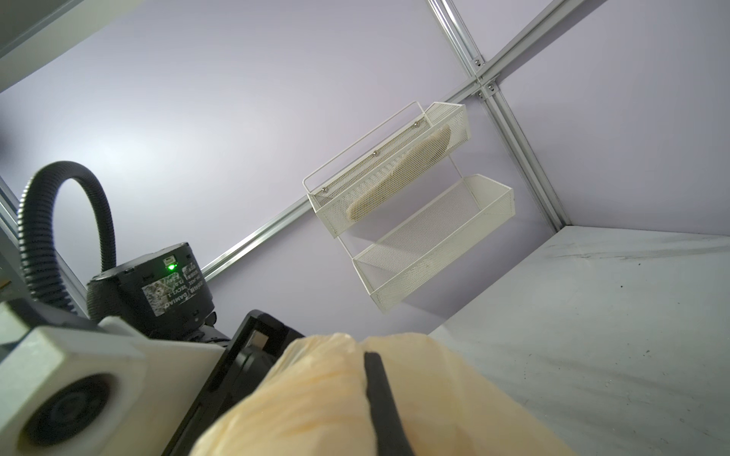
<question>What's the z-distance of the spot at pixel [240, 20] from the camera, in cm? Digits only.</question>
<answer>56.3</answer>
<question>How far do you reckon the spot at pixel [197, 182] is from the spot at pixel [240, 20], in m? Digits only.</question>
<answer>0.346</answer>
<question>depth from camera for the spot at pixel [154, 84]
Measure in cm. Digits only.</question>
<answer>55.1</answer>
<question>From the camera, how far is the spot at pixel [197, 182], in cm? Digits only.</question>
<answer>56.8</answer>
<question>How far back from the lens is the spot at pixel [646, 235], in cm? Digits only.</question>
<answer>44.6</answer>
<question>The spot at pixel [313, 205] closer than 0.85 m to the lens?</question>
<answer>Yep</answer>
